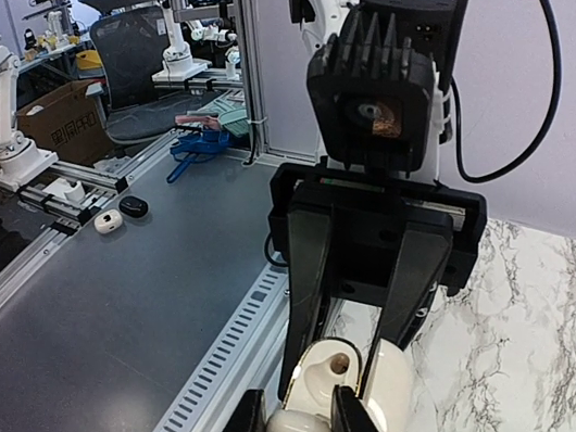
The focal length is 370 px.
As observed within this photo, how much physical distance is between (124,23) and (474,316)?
7.646ft

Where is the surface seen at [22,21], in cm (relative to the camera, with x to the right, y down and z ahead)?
(-232.1, -168.9, 238.5)

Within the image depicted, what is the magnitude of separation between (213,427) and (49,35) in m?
3.189

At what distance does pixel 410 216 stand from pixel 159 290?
17.81 inches

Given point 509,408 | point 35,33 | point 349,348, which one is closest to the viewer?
point 349,348

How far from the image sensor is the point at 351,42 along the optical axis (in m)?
0.094

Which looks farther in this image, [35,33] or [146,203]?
[35,33]

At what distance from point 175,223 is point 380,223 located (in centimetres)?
53.5

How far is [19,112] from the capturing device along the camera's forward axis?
79.97 inches

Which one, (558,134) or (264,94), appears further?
(264,94)

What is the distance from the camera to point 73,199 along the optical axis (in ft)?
2.308

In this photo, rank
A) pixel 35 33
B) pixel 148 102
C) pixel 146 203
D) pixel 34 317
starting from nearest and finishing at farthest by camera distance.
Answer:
pixel 34 317 → pixel 146 203 → pixel 148 102 → pixel 35 33

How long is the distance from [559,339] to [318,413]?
1.512 feet

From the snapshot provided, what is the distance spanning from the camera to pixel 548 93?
47.6cm

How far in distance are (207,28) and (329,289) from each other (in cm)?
117.8

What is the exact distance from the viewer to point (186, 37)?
3.924 feet

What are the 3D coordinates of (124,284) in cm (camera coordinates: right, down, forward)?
(-24.9, 10.5, 52.8)

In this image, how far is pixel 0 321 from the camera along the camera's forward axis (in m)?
0.469

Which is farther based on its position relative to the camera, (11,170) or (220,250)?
(11,170)

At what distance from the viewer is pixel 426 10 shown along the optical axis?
15.7 cm

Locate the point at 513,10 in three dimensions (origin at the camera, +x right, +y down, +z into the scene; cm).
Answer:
(33.4, -30.7, 42.9)

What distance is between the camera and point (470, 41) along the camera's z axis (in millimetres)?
493

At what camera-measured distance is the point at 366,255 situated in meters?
0.173
